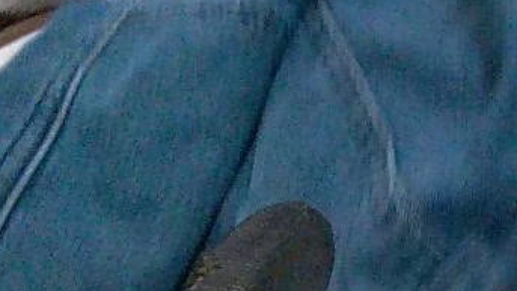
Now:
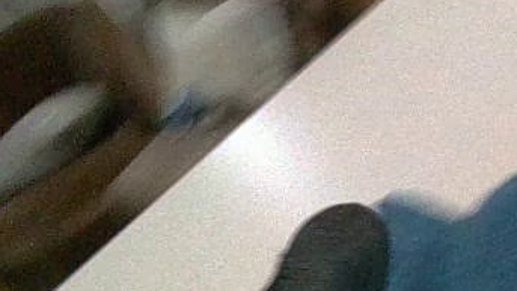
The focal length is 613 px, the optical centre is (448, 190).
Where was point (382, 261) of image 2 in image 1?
on the gripper
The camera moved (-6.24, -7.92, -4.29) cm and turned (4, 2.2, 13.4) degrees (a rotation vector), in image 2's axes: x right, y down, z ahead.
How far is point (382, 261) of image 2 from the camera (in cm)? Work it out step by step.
In image 1: it moves with the camera, so can't triangulate
Depth ≈ 9.8 cm
